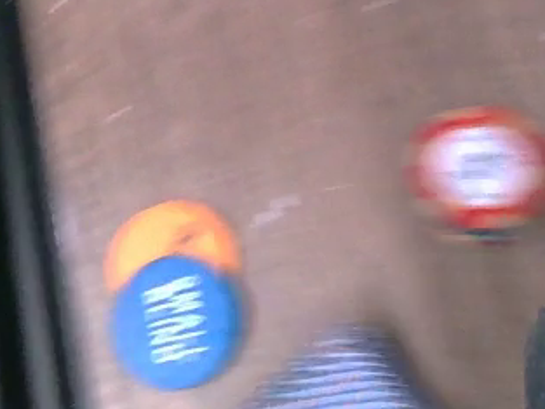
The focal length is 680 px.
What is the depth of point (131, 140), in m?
0.285
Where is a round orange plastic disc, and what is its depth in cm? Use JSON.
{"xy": [178, 227], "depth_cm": 26.8}
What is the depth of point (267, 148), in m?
0.274
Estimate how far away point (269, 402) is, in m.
0.215
